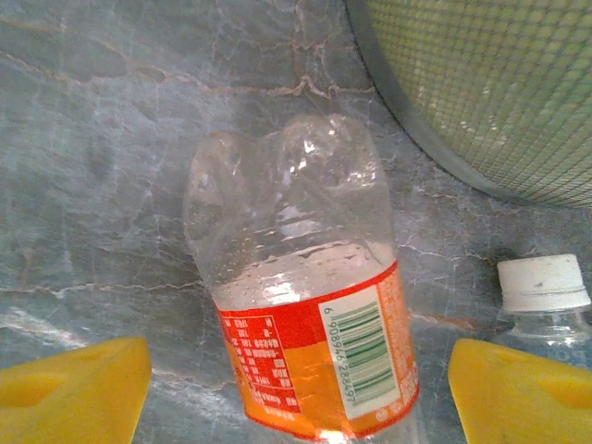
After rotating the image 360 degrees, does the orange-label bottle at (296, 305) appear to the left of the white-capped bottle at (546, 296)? Yes.
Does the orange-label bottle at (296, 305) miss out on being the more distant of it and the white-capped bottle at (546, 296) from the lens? Yes.
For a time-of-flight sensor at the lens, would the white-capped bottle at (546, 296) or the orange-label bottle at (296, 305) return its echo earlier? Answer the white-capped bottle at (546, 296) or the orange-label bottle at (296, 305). The orange-label bottle.
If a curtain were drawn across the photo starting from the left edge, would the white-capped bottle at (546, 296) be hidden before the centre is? No.
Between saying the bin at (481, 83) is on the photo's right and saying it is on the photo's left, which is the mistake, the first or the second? The second.
